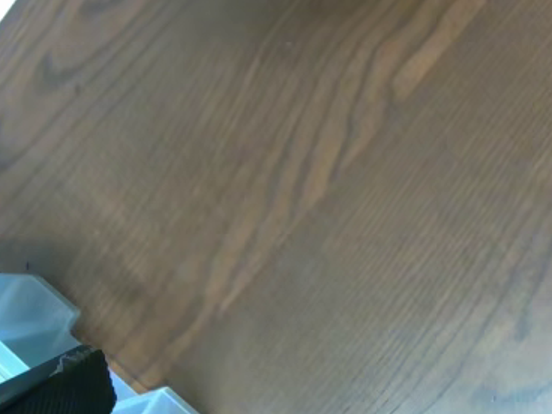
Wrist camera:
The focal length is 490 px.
Give the depth of the point at (219, 183) relative to the camera.
41.1 cm.
Can you tell me which is farther away, the point at (95, 390) or the point at (42, 123)?
The point at (42, 123).
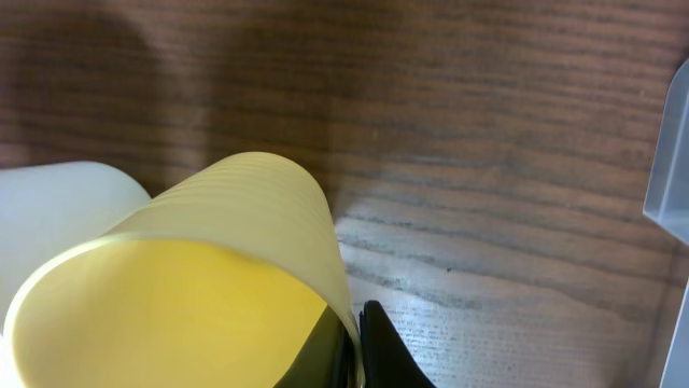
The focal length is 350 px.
Give the depth of the point at (616, 89) relative to the camera.
13.4 cm.
